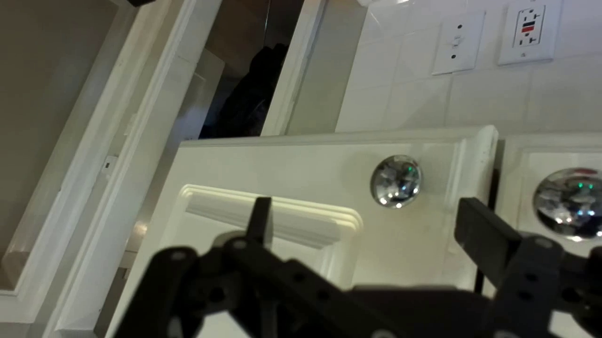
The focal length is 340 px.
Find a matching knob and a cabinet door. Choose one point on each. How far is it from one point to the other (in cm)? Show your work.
Matching knob: pixel (571, 203), depth ≈ 14.6 cm
Cabinet door: pixel (409, 239), depth ≈ 19.0 cm
Difference across the image ≈ 6.0 cm
Depth difference = 19.0 − 14.6 = 4.4 cm
Straight-line distance = √(difference across the image² + depth difference²) = √(6.0² + 4.4²) = 7.4 cm
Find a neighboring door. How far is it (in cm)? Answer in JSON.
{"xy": [521, 173], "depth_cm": 17.6}
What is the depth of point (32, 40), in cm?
241.0
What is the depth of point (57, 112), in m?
2.555
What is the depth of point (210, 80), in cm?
334.6
